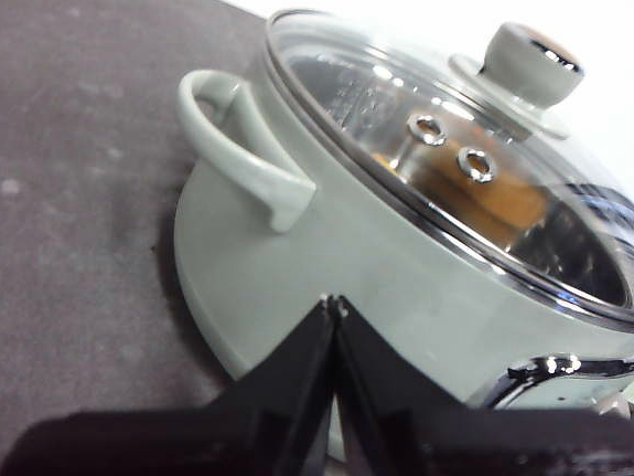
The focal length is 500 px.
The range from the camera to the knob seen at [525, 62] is 22.9 centimetres.
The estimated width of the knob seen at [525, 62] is 2.9 centimetres.
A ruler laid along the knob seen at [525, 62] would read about 4.5 centimetres.
